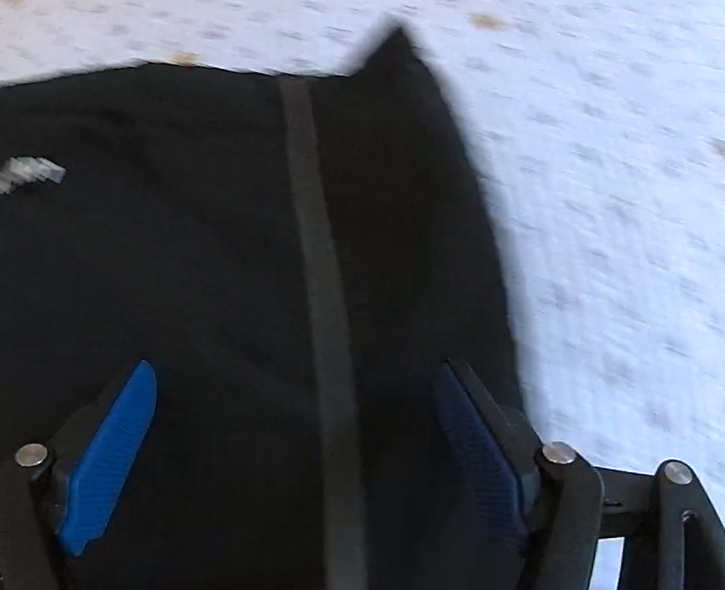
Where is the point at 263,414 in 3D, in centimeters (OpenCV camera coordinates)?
(-3.4, 4.4, 15.7)

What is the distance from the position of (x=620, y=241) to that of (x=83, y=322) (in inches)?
10.85

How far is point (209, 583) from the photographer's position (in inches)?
5.12

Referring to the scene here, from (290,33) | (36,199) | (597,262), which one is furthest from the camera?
(290,33)

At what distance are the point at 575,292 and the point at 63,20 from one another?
477 millimetres

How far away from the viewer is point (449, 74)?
26.9 centimetres

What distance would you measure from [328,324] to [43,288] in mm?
121

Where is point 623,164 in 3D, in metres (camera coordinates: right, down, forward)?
(0.172, -0.077, 0.249)

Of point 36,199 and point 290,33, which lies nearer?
point 36,199

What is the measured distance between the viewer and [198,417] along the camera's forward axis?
0.151 metres

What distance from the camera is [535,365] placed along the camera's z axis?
0.212 m

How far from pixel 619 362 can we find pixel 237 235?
0.663 feet

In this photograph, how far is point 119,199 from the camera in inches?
7.05

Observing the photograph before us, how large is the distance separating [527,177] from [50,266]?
0.822 feet

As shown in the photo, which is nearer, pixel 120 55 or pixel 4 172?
pixel 4 172

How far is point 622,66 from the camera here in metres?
0.279

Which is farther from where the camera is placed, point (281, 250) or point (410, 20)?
point (410, 20)

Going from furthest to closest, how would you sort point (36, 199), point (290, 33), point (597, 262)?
point (290, 33) > point (597, 262) > point (36, 199)

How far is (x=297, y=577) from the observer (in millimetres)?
137

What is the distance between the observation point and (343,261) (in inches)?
7.32

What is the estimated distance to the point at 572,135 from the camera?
25.5 cm

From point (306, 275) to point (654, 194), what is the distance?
0.229m

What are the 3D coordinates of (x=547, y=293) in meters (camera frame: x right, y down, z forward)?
(0.097, 0.001, 0.223)
